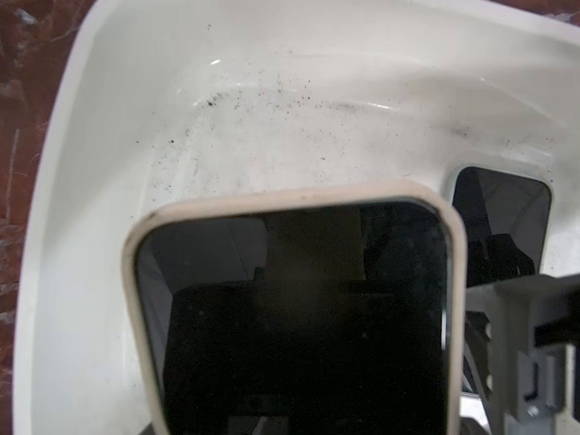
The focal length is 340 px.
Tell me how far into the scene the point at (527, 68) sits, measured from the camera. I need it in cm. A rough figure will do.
About 18 centimeters.

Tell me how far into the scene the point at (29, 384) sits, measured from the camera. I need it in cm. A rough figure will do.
About 17 centimeters.

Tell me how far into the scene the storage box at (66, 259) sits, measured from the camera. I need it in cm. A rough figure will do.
About 19 centimeters.

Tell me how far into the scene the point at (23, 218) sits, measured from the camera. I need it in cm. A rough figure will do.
About 25 centimeters.

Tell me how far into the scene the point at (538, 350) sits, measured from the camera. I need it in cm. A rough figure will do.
About 11 centimeters.

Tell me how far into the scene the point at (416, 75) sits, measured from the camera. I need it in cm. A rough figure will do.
About 20 centimeters.

